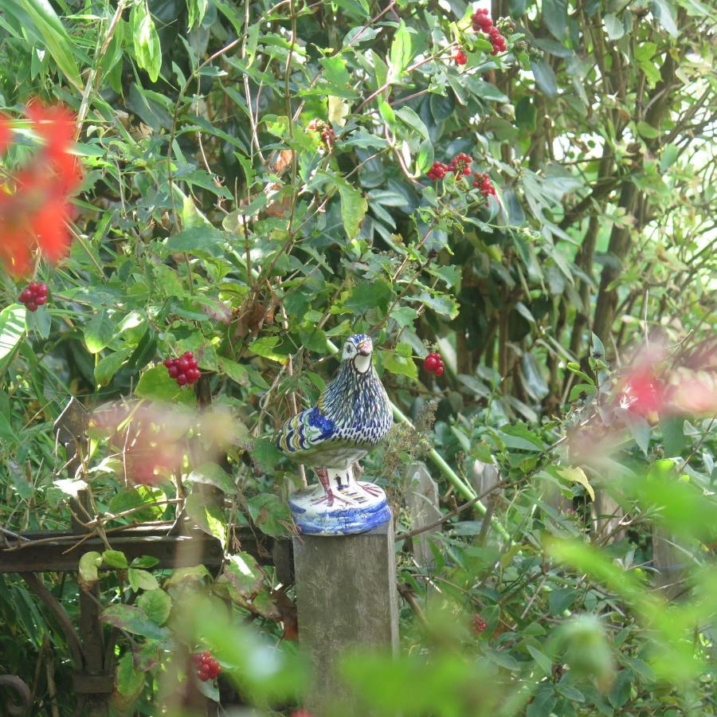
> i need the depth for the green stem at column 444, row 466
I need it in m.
1.812m
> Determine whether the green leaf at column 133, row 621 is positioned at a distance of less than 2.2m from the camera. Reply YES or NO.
YES
